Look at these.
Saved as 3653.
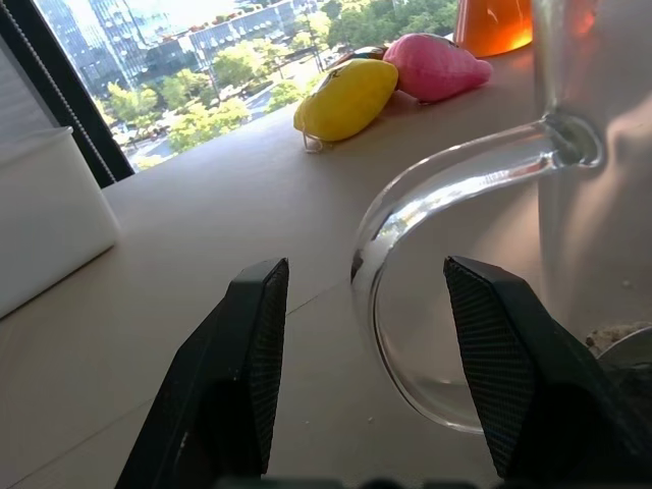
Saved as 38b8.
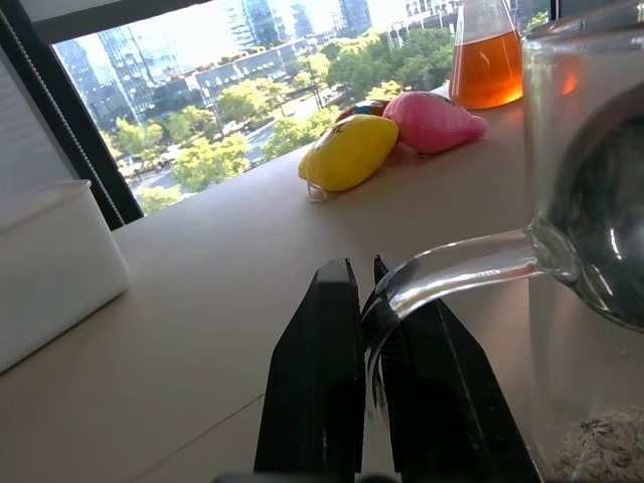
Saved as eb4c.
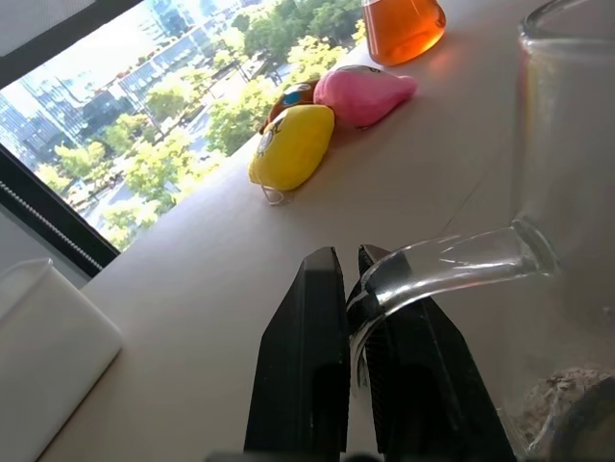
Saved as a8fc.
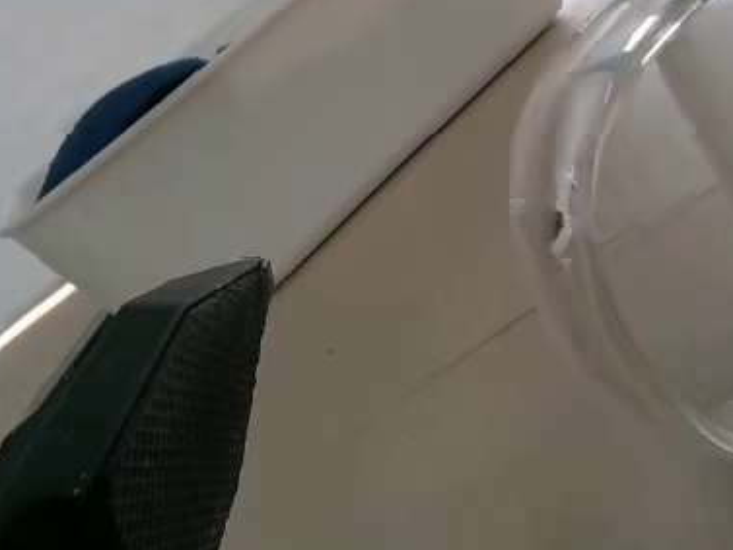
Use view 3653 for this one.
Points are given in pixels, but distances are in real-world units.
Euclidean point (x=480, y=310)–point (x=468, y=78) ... 0.332 meters.
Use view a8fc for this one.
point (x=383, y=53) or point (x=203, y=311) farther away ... Point (x=383, y=53).
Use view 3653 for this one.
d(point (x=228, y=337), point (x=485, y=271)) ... 0.053 meters.
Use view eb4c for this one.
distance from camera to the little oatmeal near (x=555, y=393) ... 0.121 meters.
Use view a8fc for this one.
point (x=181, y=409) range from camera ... 0.074 meters.
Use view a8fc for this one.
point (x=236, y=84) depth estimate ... 0.279 meters.
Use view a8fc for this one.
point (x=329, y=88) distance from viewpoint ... 0.293 meters.
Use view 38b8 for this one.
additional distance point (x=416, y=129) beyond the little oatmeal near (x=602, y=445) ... 0.262 meters.
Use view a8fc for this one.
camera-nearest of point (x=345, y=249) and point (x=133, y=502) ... Point (x=133, y=502).
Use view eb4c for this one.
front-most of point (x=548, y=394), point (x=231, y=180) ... Point (x=548, y=394).
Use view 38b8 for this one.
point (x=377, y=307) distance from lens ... 0.075 meters.
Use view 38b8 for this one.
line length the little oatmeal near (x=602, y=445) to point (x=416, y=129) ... 0.308 meters.
